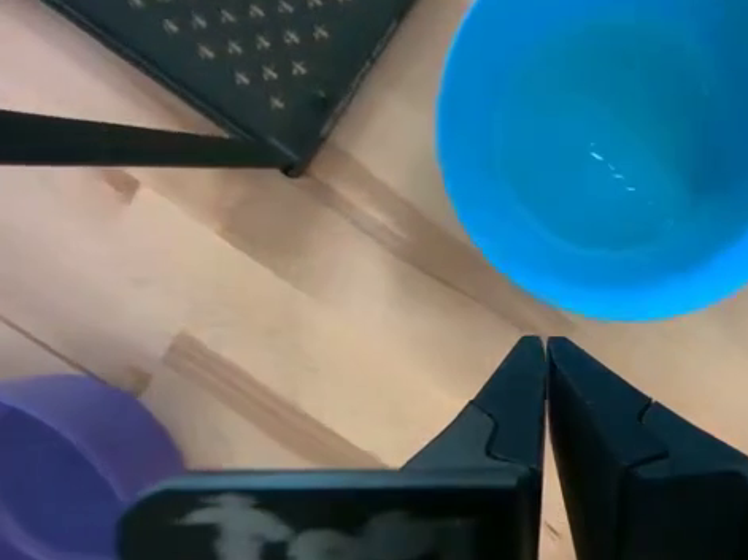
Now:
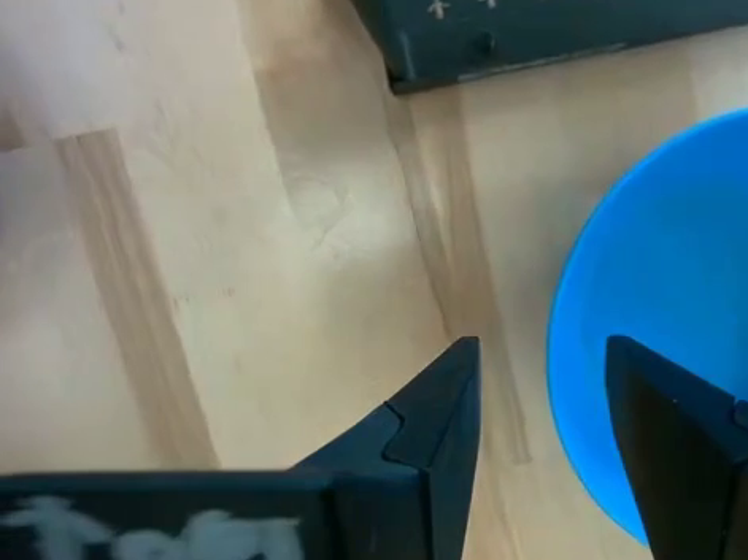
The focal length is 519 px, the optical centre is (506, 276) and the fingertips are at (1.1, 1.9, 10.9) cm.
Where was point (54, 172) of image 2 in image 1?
[175, 377]
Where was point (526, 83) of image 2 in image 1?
[364, 98]
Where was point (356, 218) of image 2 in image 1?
[343, 266]
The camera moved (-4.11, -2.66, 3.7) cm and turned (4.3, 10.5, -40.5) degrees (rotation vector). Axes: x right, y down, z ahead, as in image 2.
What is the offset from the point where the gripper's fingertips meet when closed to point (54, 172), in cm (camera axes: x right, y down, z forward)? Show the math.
In image 1: (175, 377)
Lens distortion: small
With the camera's turn undone = (175, 377) rotated by (-4.3, -10.5, 40.5) degrees = (31, 119)
Parallax in y = 119 - 172 = -53 px
Pixels from centre = 119 - 276 = -157 px
Depth = (focal length * move down - pixels from centre * move ahead) / parallax = (519 * (-2.66) - (-157) * 3.7) / (-53) = (-1380.54 - (-580.9)) / (-53) = -799.64 / (-53) = 15.1 cm
Right of the camera ≈ -13.3 cm
Down from the camera ≈ -3.1 cm
Offset = (right, down, depth) - fingertips = (-13.3, -3.1, 15.1) - (1.1, 1.9, 10.9) = (-14.4, -5.0, 4.2) cm
Between the fingers? no
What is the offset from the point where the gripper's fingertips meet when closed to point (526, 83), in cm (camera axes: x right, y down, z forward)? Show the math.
In image 1: (364, 98)
Lens distortion: small
With the camera's turn undone = (364, 98) rotated by (-4.3, -10.5, 40.5) degrees = (413, 49)
Parallax in x = 413 - 526 = -113 px
Pixels from centre = 413 - 506 = -93 px
Depth = (focal length * move right - pixels from centre * move ahead) / parallax = (519 * (-4.11) - (-93) * 3.7) / (-113) = (-2133.09 - (-344.1)) / (-113) = -1788.99 / (-113) = 15.8 cm
Right of the camera = (x - centre x) * depth / focal length = (526 - 506) * 15.8 / 519 = 0.6 cm
Down from the camera = (y - centre y) * depth / focal length = (83 - 276) * 15.8 / 519 = -5.9 cm
Offset = (right, down, depth) - fingertips = (0.6, -5.9, 15.8) - (1.1, 1.9, 10.9) = (-0.5, -7.8, 4.9) cm
Between the fingers? no
